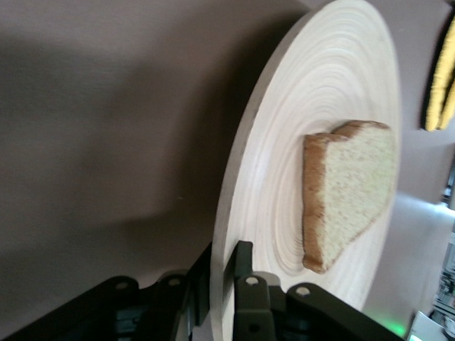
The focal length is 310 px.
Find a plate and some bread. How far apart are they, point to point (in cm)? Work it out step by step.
Plate: at (331, 73), depth ~ 21.3 cm
Bread: at (349, 163), depth ~ 24.5 cm
Gap in the image plane ~ 6.8 cm
Depth gap = 24.5 - 21.3 = 3.2 cm
Distance = sqrt(gap in the image plane**2 + depth gap**2) = sqrt(6.8**2 + 3.2**2) = 7.5 cm
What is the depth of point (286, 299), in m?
0.11
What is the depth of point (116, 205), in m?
0.15
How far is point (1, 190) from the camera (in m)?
0.11
